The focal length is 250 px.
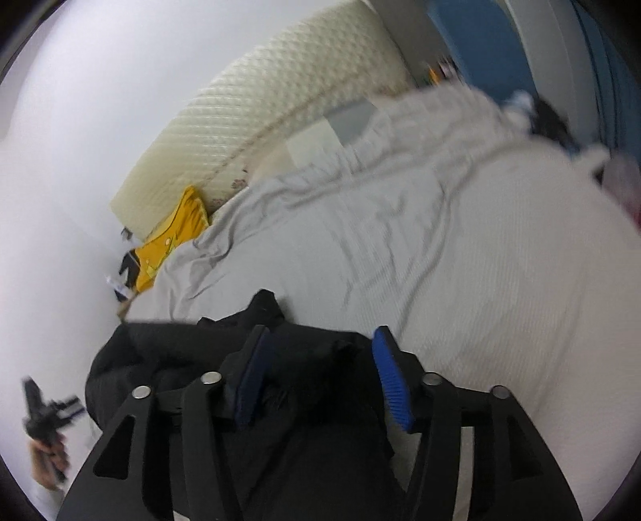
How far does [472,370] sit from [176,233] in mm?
1221

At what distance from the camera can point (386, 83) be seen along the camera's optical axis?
83.7 cm

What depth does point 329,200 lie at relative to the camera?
570 millimetres

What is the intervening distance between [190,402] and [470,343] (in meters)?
0.29

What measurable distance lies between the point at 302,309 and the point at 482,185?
15.79 inches

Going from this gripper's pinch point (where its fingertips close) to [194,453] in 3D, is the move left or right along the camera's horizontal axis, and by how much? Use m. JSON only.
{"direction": "left", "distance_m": 0.032}

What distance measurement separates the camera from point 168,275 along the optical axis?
0.78m

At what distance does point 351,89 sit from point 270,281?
899 millimetres

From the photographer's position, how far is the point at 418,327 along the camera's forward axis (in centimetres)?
29.1

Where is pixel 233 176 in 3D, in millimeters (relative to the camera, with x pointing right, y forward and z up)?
(-418, 1100, 447)

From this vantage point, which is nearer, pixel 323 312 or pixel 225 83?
pixel 323 312

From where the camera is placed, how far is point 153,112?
851mm

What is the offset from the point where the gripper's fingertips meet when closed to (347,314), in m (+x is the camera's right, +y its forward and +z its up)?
(0.044, 0.247, -0.035)

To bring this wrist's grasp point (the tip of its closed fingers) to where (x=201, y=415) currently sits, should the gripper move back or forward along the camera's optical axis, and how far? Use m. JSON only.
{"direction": "back", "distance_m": 0.073}

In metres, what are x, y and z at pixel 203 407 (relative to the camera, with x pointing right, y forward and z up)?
(-0.035, 0.060, -0.042)

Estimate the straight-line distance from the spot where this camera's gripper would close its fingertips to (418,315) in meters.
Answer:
0.22

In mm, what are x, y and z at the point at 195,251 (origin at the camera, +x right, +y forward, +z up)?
(-396, 720, 50)

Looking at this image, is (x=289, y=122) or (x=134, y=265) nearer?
(x=289, y=122)

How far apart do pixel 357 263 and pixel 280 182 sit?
36.7 centimetres

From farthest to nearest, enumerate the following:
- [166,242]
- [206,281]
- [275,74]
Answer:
[166,242]
[275,74]
[206,281]

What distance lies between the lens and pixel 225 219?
0.72 m

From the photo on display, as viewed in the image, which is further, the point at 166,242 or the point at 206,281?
the point at 166,242

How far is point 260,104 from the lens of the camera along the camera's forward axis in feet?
2.89

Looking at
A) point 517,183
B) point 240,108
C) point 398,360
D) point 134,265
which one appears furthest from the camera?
point 134,265

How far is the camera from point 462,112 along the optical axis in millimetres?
487

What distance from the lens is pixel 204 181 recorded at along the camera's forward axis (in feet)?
3.60

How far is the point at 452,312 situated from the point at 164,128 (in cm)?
139.4
